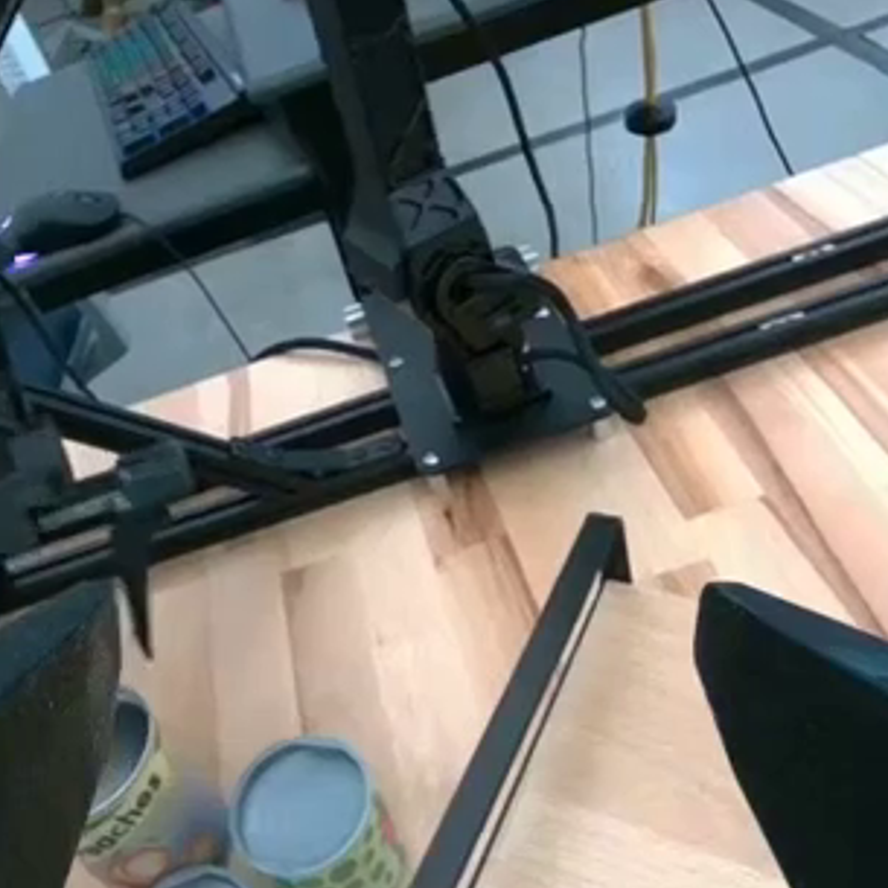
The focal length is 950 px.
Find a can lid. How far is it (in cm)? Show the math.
Position in the image: (304, 793)
Edge pixels: (302, 740), (302, 877)
Apparent size = 877 - 740 = 137 px
Physical size ≈ 5.9 cm
Depth = focal length * physical size / apparent size = 950 * 5.9 / 137 = 40.9 cm
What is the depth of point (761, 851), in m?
0.25
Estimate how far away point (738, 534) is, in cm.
50.3
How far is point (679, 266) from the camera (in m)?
0.67
